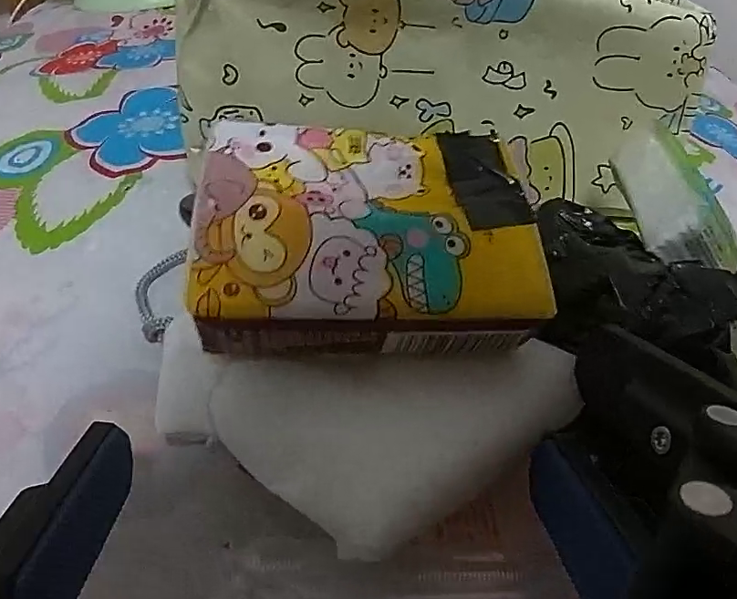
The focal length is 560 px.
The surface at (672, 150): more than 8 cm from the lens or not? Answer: yes
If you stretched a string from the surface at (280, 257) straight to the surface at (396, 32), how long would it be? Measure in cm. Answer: I'd say 9.9 cm.
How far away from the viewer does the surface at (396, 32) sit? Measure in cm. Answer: Around 16.4 cm.
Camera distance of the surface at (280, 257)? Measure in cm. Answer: Roughly 10.7 cm.
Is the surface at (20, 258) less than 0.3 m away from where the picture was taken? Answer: yes
